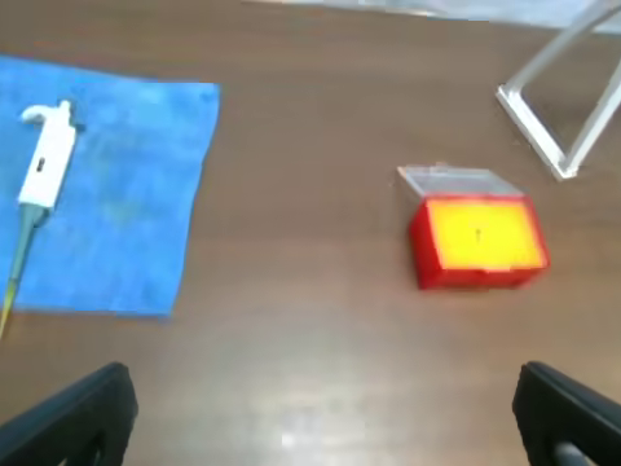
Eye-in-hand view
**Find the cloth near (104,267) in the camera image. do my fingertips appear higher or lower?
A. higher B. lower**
B

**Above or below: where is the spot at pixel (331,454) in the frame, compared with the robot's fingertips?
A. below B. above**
A

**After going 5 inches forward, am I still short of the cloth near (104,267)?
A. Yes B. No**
A

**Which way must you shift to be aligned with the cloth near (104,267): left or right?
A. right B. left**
B

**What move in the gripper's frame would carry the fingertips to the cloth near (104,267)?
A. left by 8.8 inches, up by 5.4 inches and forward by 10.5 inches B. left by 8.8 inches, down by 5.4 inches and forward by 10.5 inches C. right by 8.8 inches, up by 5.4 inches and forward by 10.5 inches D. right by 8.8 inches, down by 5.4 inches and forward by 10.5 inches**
B

